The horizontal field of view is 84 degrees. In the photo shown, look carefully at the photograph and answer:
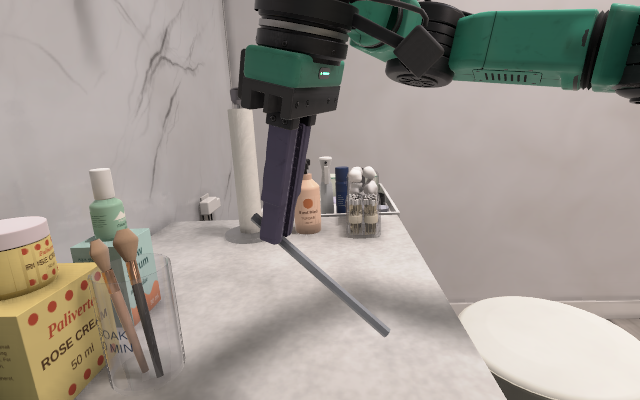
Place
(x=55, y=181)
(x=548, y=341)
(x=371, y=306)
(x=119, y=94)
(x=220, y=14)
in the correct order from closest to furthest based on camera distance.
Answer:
(x=371, y=306), (x=55, y=181), (x=548, y=341), (x=119, y=94), (x=220, y=14)

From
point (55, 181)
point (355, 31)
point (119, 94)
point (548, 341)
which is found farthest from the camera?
point (119, 94)

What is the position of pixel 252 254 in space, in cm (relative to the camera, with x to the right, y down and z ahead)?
(-14.4, 11.6, 75.8)

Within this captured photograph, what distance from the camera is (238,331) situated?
19.06 inches

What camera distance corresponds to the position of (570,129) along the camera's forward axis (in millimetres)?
1624

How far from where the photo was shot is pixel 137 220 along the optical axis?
2.826 feet

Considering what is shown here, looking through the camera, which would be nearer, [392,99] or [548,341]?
[548,341]

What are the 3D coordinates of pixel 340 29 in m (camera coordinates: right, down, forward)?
(0.013, -0.110, 0.229)

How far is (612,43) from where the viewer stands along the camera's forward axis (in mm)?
344

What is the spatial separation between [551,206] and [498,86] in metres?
0.636

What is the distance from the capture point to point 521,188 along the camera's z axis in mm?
1697

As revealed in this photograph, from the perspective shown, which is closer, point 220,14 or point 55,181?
point 55,181

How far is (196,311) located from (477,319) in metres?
0.638

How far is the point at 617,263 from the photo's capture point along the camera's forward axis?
69.24 inches

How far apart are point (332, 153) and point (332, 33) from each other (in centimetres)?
148.5

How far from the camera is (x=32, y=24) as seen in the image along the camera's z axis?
582mm

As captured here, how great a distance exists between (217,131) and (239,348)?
45.35 inches

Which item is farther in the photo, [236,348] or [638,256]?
[638,256]

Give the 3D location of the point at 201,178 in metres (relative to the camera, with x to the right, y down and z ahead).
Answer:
(-0.423, -0.077, 1.267)

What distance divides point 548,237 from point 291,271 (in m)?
1.599

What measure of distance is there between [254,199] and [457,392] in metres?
0.599

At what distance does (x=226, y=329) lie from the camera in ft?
1.608

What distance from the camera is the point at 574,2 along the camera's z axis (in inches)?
59.22
